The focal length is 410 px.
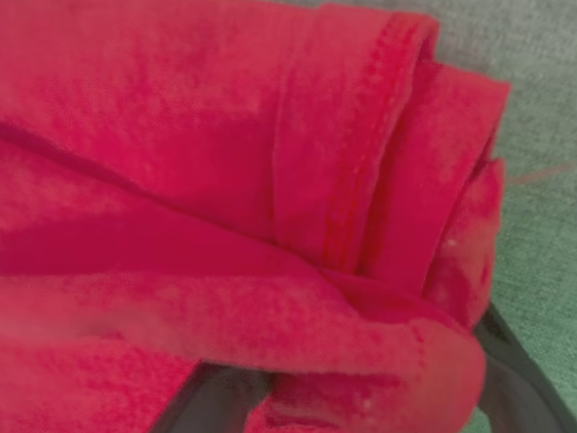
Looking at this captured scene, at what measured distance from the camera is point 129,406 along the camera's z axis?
4.31 inches

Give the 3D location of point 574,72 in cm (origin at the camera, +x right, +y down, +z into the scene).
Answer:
(5.4, -2.8, 6.9)

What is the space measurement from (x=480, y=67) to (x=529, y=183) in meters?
0.03

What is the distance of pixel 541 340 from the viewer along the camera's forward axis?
0.08 meters

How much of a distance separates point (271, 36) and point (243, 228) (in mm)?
38

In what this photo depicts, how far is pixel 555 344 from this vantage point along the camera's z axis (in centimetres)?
8.3

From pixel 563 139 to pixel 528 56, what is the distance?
0.058 feet

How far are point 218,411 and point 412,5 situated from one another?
0.269ft

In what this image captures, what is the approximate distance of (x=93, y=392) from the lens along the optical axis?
0.364 ft

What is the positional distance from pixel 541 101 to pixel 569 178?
17 millimetres

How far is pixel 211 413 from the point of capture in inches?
2.85

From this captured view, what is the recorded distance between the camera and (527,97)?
0.236 ft

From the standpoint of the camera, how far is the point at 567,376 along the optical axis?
0.275 ft

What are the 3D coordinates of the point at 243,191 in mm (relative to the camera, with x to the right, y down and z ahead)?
(-9, -5, 87)

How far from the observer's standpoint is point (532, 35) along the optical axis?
0.07 metres

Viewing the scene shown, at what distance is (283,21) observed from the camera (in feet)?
0.25

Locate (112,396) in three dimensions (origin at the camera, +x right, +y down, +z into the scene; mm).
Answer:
(-43, 45, 110)

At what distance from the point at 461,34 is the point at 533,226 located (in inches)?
1.64
